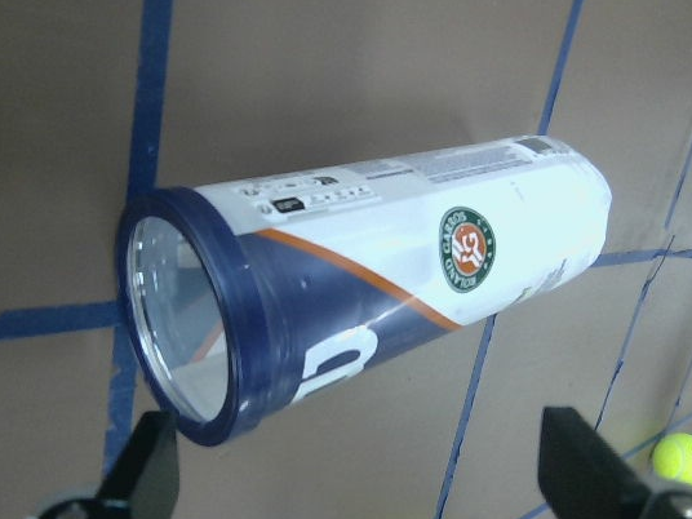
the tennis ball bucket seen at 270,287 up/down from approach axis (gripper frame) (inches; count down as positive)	-1.3
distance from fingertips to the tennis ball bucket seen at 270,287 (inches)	1.6
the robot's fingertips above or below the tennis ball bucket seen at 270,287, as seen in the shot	below
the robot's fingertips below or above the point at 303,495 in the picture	above
